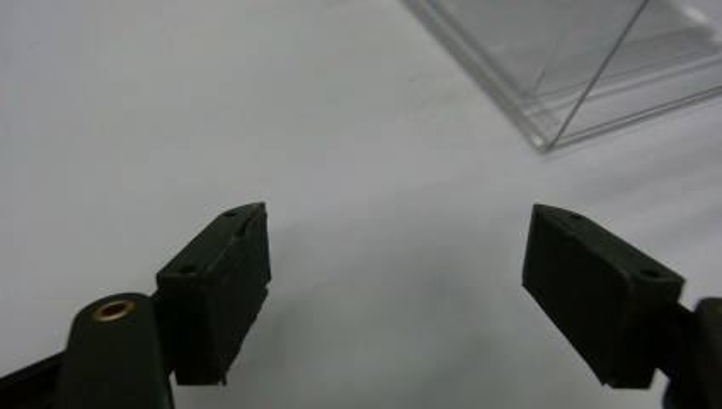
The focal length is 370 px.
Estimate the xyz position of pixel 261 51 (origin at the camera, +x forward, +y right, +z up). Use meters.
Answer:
(0.188, -0.051, 0.078)

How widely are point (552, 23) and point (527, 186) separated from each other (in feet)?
0.42

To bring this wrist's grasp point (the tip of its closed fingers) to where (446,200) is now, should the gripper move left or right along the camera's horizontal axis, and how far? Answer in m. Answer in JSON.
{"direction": "right", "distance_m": 0.023}

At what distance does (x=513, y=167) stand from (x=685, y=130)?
9.0 centimetres

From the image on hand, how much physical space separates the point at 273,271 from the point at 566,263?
8.5 centimetres

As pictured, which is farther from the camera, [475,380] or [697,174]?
[697,174]

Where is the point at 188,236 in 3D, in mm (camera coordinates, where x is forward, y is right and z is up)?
(127, -60, -11)

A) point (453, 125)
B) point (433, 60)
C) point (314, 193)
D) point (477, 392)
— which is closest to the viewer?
point (477, 392)

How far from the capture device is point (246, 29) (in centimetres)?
19.8

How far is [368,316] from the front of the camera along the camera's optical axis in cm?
11.4

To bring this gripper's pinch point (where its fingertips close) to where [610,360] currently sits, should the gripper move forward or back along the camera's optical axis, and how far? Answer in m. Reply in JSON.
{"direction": "back", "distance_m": 0.046}

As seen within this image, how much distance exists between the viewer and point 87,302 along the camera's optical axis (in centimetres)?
11.3

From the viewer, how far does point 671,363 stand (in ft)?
0.20

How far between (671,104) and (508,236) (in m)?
0.12

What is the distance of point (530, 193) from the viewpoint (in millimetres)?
144

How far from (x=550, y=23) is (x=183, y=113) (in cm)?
20.7

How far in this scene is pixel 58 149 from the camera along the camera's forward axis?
0.15m

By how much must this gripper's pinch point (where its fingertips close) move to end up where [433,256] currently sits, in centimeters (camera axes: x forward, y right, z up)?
(1.3, 1.5, -1.0)

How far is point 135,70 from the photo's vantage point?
17.6 cm

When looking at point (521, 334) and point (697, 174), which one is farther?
point (697, 174)

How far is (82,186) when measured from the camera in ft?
0.45

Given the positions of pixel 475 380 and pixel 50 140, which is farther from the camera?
pixel 50 140

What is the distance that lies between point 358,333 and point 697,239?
130 millimetres

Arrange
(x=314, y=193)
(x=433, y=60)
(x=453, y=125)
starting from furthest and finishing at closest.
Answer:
(x=433, y=60) → (x=453, y=125) → (x=314, y=193)

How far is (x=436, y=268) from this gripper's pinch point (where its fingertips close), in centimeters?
2.4

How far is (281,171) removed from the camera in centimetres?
14.5

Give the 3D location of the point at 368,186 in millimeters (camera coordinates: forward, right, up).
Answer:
(143, 3, 7)
